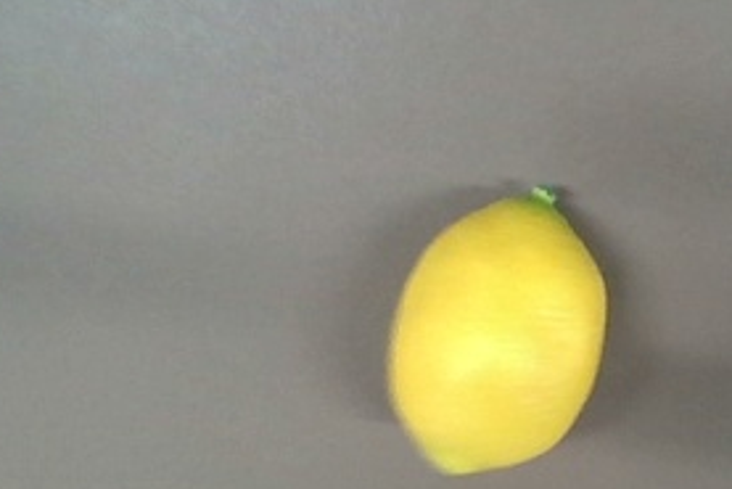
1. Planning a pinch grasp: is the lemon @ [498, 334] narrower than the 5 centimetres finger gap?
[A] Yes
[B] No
[B]
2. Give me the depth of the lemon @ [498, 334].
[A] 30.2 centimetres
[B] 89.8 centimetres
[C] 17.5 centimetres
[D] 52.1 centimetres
[A]
